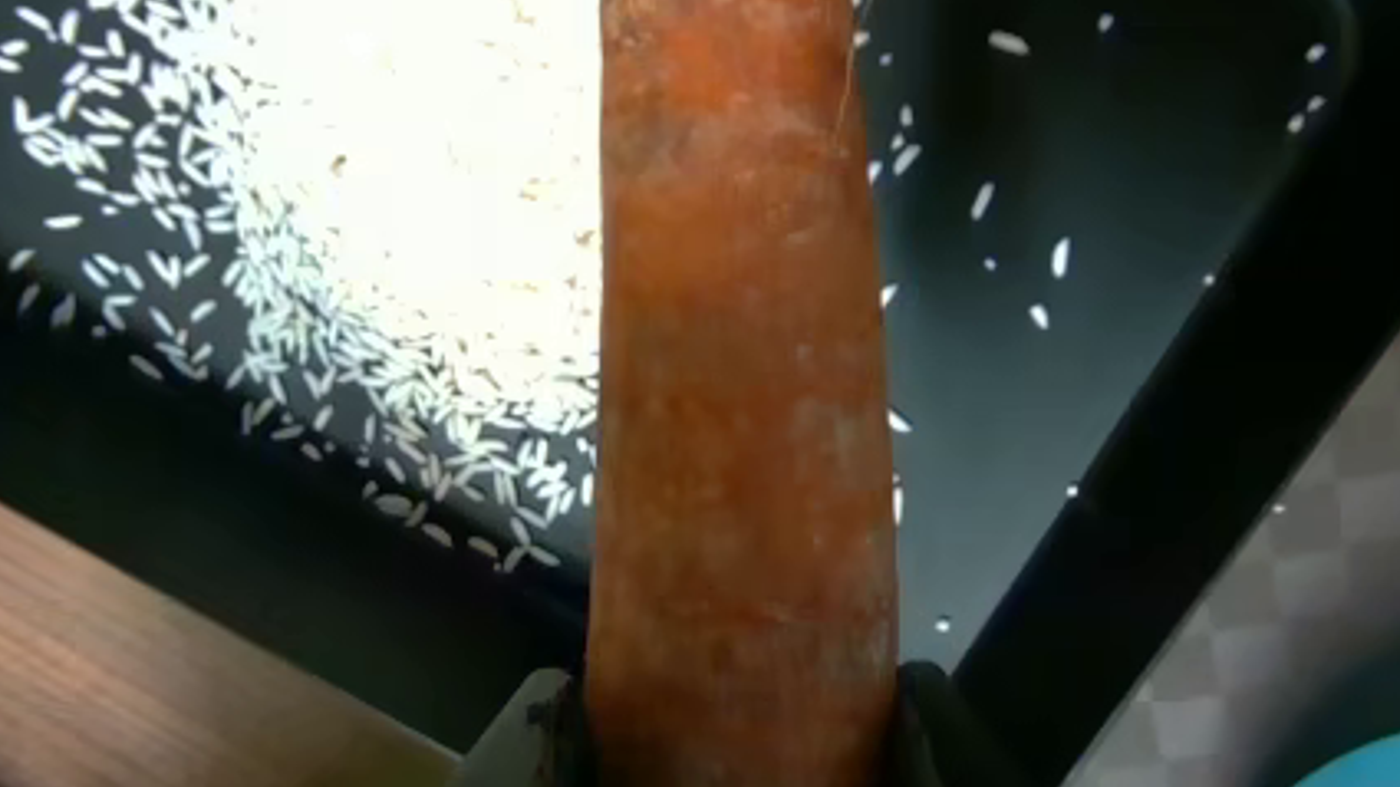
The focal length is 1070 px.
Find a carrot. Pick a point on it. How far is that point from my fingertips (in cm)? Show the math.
Where the fingertips would meet: pixel (705, 725), depth ≈ 9.5 cm
Carrot: pixel (742, 663), depth ≈ 8.0 cm
Ahead = object depth - fingertip depth = 8.0 - 9.5 = -1.5 cm
Right of the fingertips ≈ 0.3 cm
Down from the fingertips ≈ -1.0 cm
Total distance = √(ahead² + right² + down²) = √((-1.5)² + 0.3² + (-1.0)²) = 1.8 cm
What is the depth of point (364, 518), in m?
0.212
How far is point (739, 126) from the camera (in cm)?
9.1
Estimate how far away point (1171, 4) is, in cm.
17.4
